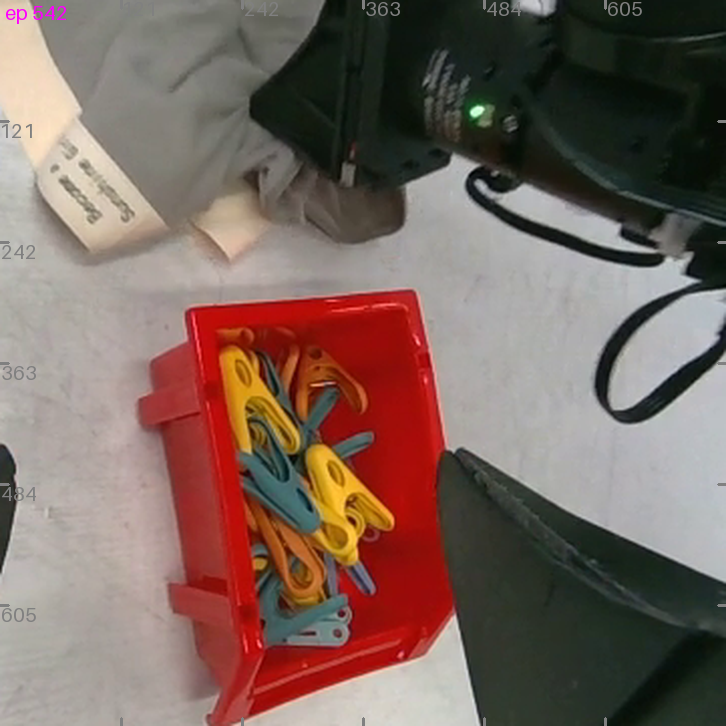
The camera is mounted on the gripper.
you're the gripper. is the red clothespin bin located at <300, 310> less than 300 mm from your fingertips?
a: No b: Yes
b
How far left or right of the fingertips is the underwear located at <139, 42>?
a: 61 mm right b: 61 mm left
b
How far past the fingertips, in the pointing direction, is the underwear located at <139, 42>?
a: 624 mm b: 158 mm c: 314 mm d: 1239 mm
c
